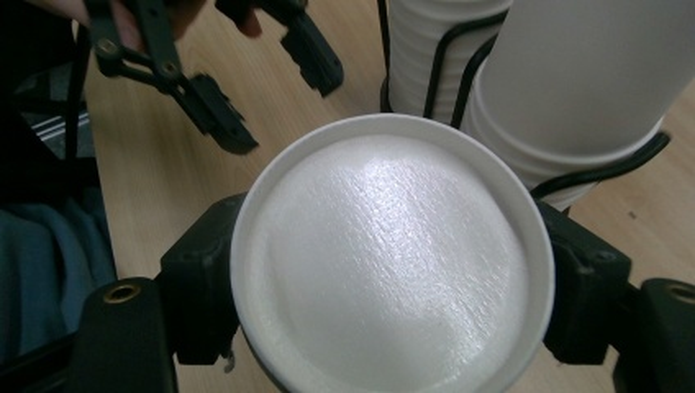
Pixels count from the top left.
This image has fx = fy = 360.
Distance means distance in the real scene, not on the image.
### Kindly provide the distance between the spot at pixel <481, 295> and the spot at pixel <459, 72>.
20.6 cm

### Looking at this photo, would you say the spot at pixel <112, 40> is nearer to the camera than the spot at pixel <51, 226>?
yes

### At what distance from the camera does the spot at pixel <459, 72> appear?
24.3 cm

